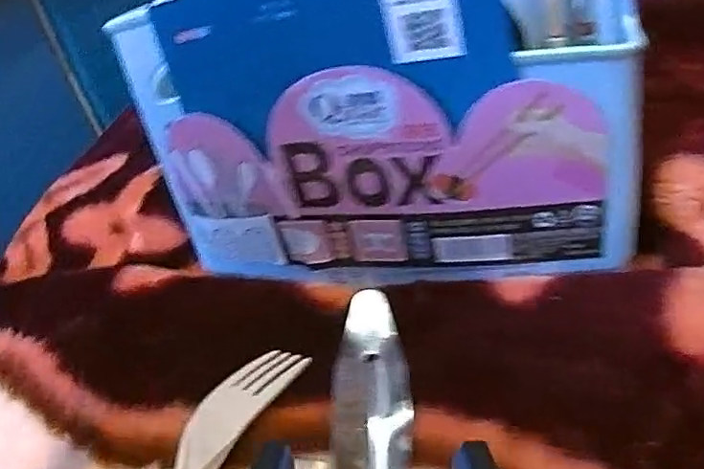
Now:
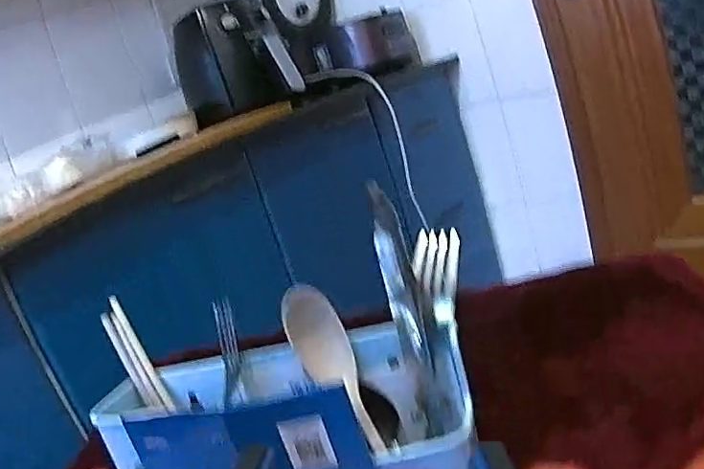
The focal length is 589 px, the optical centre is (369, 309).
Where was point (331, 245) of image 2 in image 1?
out of view
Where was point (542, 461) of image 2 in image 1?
[685, 153]
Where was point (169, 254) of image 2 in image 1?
out of view
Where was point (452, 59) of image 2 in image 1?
out of view
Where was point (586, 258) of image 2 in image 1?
hidden
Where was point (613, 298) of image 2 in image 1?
out of view
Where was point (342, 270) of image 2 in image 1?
out of view
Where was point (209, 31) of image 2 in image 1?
out of view
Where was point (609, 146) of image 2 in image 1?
out of view
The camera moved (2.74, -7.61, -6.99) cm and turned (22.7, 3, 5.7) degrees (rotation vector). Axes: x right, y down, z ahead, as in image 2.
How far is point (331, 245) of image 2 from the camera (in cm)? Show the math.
In image 1: out of view, so can't triangulate
Estimated depth ≈ 114.3 cm
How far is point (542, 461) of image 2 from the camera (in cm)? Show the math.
In image 1: (685, 153)
Lens distortion: too large to triangulate
Estimated depth ≈ 32.2 cm
